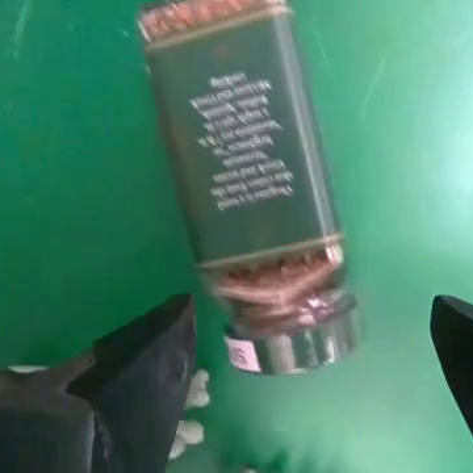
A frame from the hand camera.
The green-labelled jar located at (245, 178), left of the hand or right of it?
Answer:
Going by the photo, left.
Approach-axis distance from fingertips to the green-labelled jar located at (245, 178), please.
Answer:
16 millimeters along the approach axis.
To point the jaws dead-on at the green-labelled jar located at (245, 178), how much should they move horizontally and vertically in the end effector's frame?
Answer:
Move 19 millimeters to the left and 30 millimeters up.
